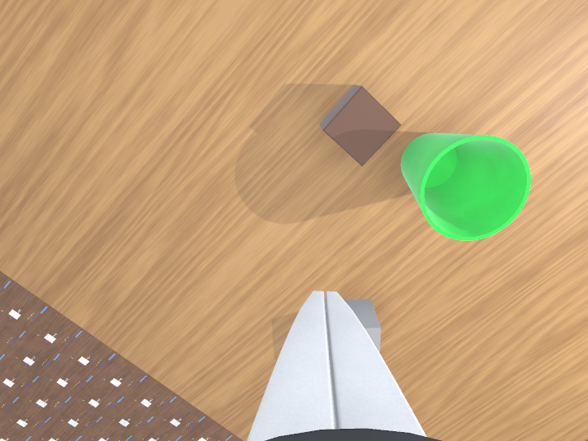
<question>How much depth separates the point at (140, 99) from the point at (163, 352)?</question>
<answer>About 10.7cm.</answer>
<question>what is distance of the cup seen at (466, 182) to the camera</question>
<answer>About 37.5cm.</answer>
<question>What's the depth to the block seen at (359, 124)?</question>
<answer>About 33.9cm.</answer>
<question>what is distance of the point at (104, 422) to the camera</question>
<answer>About 169.7cm.</answer>
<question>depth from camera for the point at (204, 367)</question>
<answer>About 49.5cm.</answer>
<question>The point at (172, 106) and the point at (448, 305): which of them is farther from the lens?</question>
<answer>The point at (448, 305).</answer>
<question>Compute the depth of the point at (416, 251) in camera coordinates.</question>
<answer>About 43.7cm.</answer>
